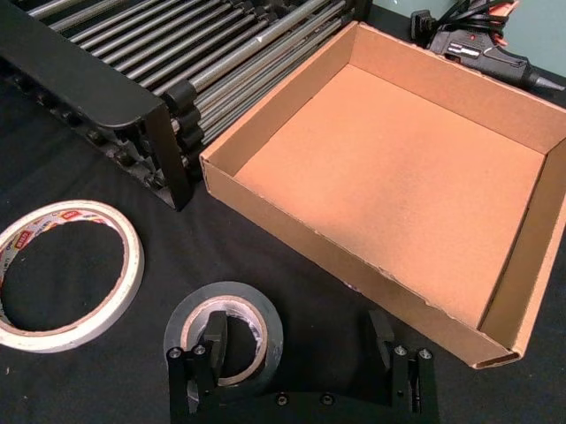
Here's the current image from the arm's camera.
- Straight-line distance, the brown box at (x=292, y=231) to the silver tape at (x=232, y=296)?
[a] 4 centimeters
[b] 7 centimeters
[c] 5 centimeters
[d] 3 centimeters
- [c]
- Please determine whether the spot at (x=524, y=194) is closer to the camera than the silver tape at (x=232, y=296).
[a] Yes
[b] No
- [b]
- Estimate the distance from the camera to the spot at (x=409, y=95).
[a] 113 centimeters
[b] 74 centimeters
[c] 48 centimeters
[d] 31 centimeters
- [d]
